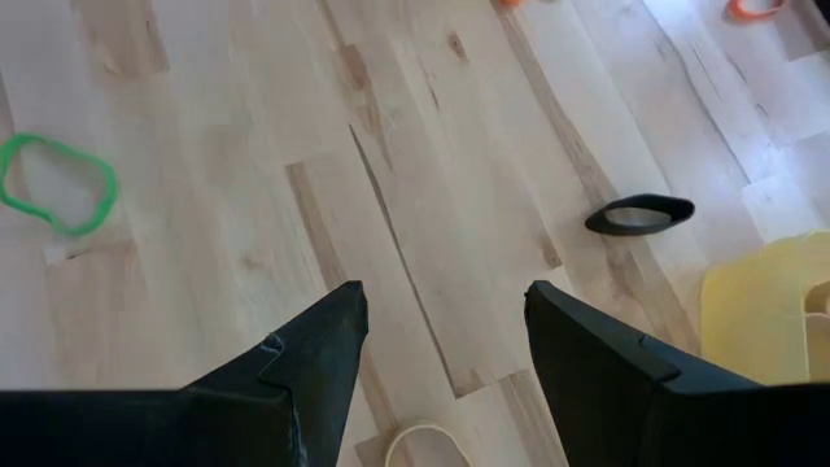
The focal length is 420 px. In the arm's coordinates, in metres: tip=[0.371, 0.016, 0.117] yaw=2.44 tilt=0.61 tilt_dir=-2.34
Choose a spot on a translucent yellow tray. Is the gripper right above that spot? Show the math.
Translucent yellow tray: at (765, 318)
Spot straight below the gripper: (420, 320)
Offset right in the picture ≈ 0.167 m
Offset up in the picture ≈ 0.000 m
Picture right, in the arm's axes = (cos(yaw), sin(yaw)) = (cos(2.44), sin(2.44)) = (-0.764, 0.645)
Picture up, in the arm's axes = (-sin(yaw), cos(yaw)) = (-0.645, -0.764)
Move = offset right * picture right + offset up * picture up = 0.167 * (-0.764, 0.645) + 0.000 * (-0.645, -0.764) = (-0.128, 0.108) m
New position = tip + move = (0.371, 0.016) + (-0.128, 0.108) = (0.243, 0.124) m
Distance to move = sqrt((-0.128)^2 + 0.108^2) = 0.167 m
Lined up (within 0.02 m)? 0.167 >= 0.02, so no
